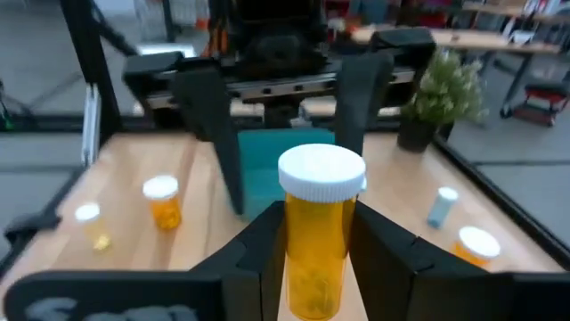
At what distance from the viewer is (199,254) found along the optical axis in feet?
1.25

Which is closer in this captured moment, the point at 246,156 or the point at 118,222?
the point at 118,222

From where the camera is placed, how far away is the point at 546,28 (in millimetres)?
2532

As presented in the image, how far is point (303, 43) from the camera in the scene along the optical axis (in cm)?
17.2

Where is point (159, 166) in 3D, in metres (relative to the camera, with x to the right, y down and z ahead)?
(-0.236, 0.008, 0.538)

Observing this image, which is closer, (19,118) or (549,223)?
(19,118)

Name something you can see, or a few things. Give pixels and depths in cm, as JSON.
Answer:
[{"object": "amber bottle", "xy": [318, 234], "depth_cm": 8.8}]

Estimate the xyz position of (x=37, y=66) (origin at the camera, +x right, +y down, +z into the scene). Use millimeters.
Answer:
(-2797, -1073, 3224)

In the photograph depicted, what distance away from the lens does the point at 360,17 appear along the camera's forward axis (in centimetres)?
311.3

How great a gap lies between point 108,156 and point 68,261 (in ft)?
0.82

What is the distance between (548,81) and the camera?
9.202 ft

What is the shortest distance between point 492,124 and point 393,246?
133.60 inches

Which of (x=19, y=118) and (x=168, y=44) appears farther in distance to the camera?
(x=168, y=44)

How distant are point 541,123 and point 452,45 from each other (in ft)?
5.06

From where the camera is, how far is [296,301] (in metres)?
0.10

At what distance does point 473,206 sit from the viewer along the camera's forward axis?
499 millimetres

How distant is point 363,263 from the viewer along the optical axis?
0.09 metres

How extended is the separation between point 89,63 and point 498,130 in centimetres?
319.6
